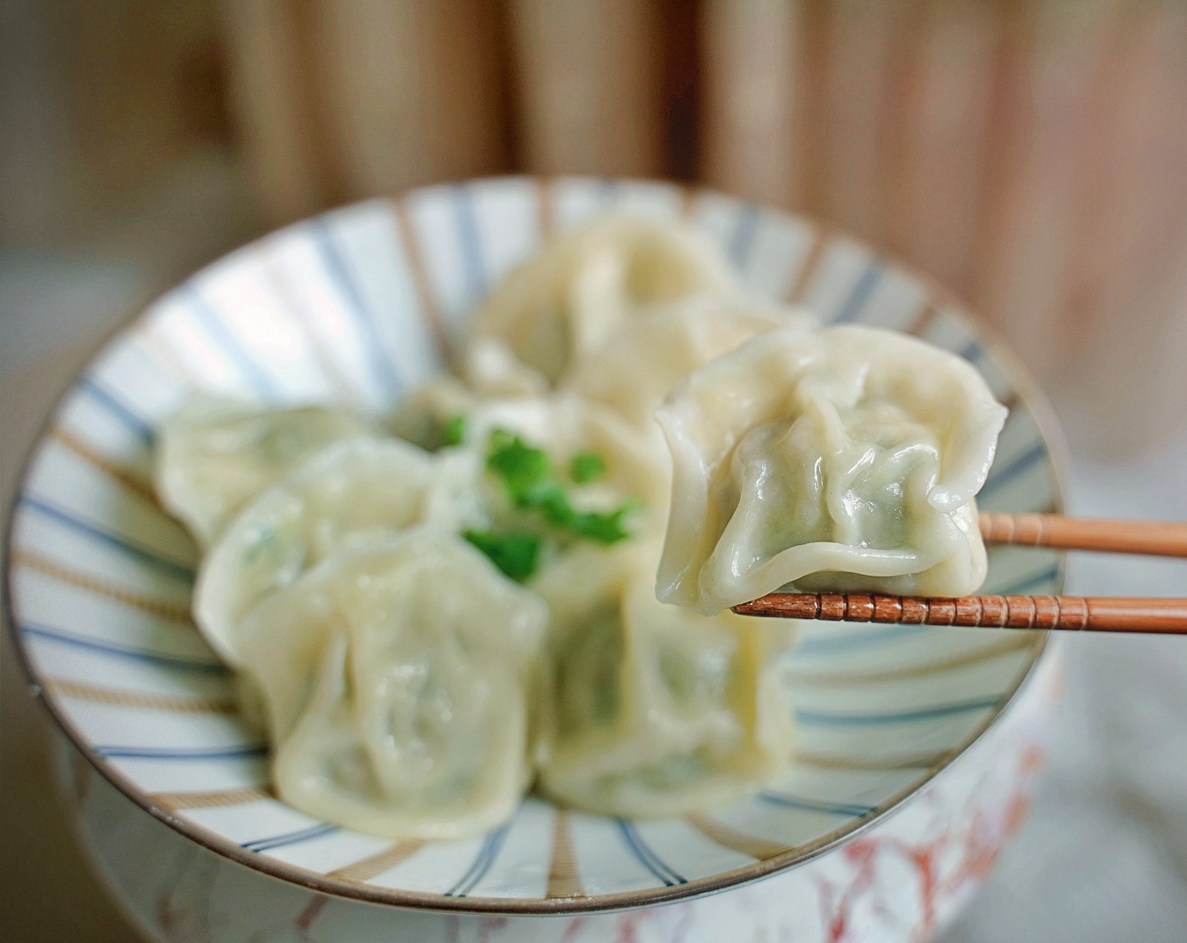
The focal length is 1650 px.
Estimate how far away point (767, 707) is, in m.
0.285
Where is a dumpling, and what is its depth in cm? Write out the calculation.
Pixel: (827, 468)
Opposite edges: (673, 502), (1000, 428)
Apparent size = √((1000 − 673)² + (502 − 428)²) = 335 px
Real size ≈ 5.0 cm
Distance from the camera = focal length × real size / apparent size = 1650 × 5.0 / 335 = 24.6 cm
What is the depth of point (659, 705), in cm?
28.4
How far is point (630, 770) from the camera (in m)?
0.284
